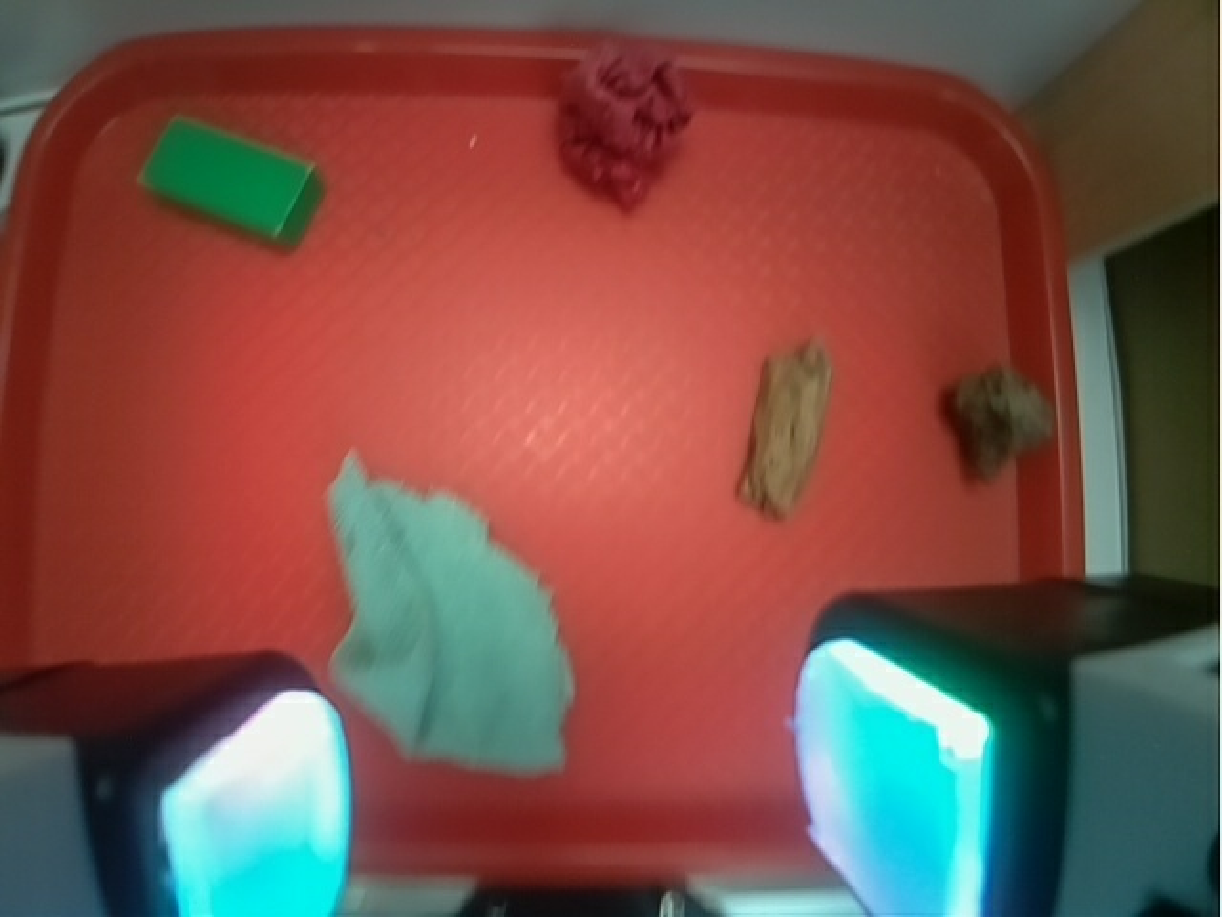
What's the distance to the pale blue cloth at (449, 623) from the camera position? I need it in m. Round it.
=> Somewhere near 0.21 m.
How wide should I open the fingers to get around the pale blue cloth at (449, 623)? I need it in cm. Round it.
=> I'd estimate 7 cm.
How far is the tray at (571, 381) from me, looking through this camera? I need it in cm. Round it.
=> Close to 23 cm.
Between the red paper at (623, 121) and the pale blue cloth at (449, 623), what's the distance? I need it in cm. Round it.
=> Roughly 18 cm.
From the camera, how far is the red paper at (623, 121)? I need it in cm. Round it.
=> I'd estimate 21 cm.
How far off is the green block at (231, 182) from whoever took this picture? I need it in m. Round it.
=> Estimated at 0.22 m.
